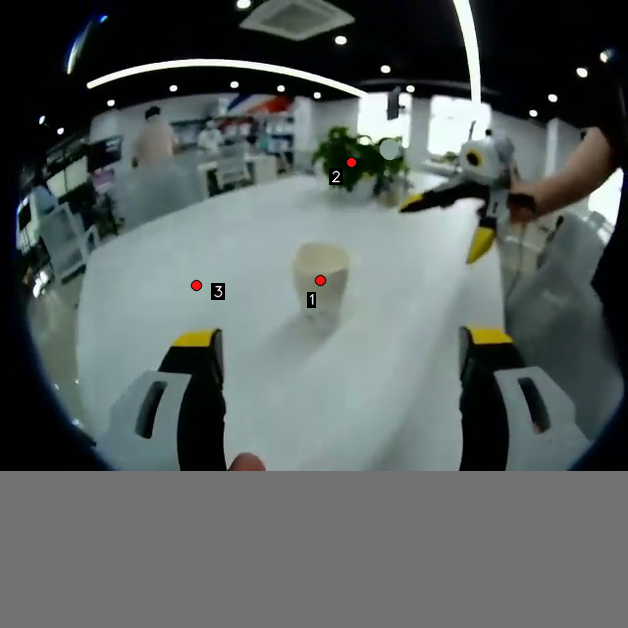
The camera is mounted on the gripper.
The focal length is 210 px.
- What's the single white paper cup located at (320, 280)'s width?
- about 6.8 cm
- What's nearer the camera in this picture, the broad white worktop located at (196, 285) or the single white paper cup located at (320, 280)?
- the single white paper cup
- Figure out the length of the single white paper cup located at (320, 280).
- about 10.4 cm
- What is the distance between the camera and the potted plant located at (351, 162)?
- about 72.6 cm
